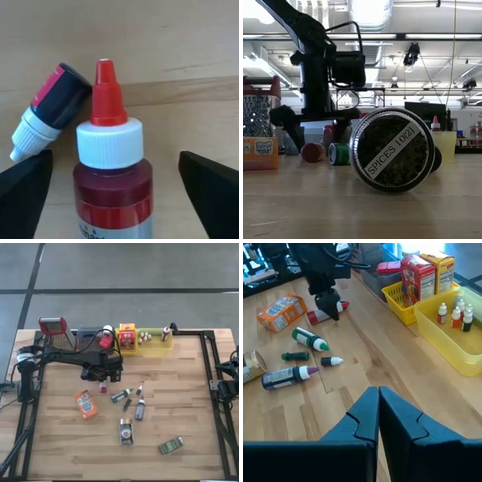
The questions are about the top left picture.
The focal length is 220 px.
side offset the small dropper bottle at pixel [52, 105]: left: 3 cm
fingertips to the red dye bottle at pixel [112, 179]: 3 cm
